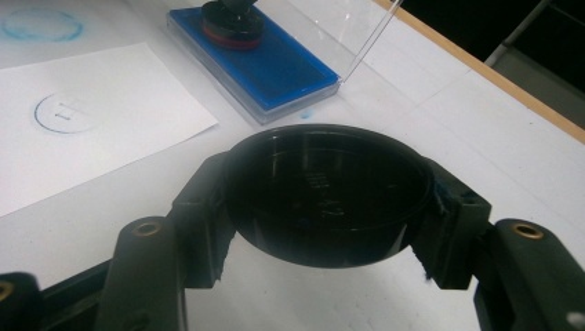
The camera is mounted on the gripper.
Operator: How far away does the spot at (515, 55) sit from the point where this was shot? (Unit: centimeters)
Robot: That's 137.8 cm.
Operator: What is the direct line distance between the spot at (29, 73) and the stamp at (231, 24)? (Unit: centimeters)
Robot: Best guess: 13.9 cm.
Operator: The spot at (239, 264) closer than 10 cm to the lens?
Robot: no
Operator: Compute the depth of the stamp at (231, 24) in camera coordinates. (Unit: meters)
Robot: It's about 0.236 m away.
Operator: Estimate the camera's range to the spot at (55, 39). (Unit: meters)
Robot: Close to 0.219 m.
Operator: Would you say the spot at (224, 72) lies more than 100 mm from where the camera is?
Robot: yes
